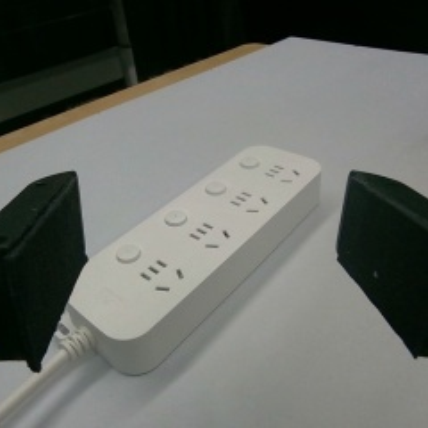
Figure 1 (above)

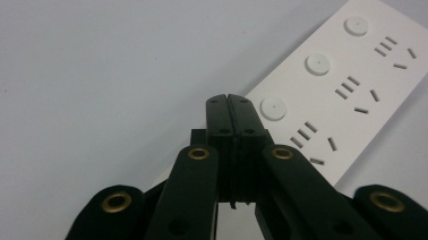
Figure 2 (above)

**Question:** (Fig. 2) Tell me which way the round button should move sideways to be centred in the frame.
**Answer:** left

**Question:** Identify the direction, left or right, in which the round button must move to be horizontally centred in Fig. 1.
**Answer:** right

